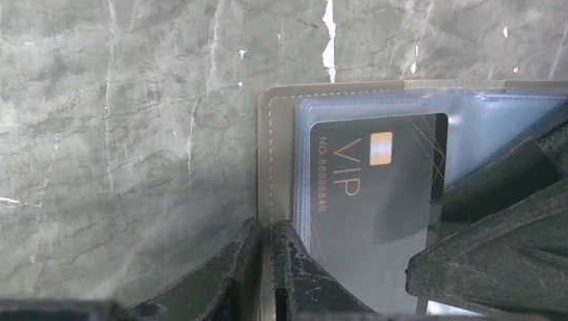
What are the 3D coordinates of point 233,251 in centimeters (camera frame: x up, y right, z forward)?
(-2.2, -1.2, 10.9)

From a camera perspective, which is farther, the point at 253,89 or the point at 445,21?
the point at 445,21

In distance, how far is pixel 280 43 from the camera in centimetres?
14.3

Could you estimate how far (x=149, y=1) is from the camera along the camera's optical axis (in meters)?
0.124

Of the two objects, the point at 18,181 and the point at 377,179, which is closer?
the point at 18,181

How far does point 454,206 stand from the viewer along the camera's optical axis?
0.165 meters

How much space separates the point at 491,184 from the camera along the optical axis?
0.528 feet

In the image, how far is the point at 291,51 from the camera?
0.145 meters

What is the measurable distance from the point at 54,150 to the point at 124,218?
27 millimetres

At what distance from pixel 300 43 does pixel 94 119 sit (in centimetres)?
6.7

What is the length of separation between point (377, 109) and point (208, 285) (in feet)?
0.288

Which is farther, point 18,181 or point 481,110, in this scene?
point 481,110

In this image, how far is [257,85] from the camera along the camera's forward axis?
0.142 metres

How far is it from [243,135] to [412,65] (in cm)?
7.0

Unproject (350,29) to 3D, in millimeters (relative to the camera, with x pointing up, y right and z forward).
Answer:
(44, 22, 153)

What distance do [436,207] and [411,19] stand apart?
69 mm

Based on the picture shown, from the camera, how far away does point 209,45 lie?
133mm

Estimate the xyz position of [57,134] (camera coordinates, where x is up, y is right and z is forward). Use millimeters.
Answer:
(7, -61, 120)

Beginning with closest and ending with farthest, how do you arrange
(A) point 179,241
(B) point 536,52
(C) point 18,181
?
(C) point 18,181 → (A) point 179,241 → (B) point 536,52

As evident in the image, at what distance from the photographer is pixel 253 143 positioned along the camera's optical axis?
14.6cm

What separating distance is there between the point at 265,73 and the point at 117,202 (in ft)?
0.196

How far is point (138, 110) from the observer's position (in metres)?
0.128

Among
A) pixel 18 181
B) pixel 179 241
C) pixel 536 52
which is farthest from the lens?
pixel 536 52
